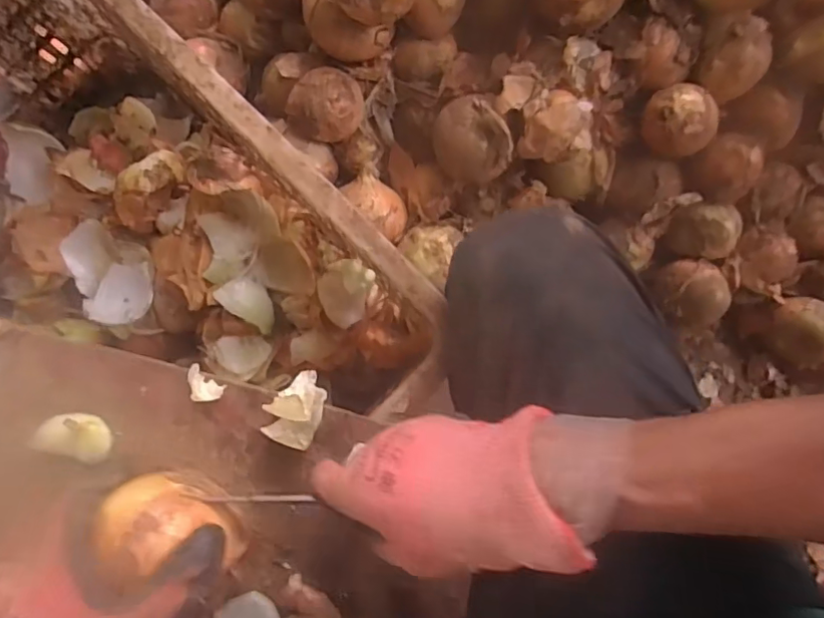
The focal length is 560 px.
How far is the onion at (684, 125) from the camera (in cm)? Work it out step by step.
Endpoints: (641, 120), (719, 120)
Actual span: about 8.2 cm
Span in pixels = 719 - 641 = 78 px
Depth = focal length * actual span / span in pixels = 560 * 8.2 / 78 = 58.9 cm
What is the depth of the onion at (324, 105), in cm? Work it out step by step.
Endpoints: (285, 105), (364, 105)
Actual span: about 8.5 cm
Span in pixels = 364 - 285 = 79 px
Depth = focal length * actual span / span in pixels = 560 * 8.5 / 79 = 60.3 cm
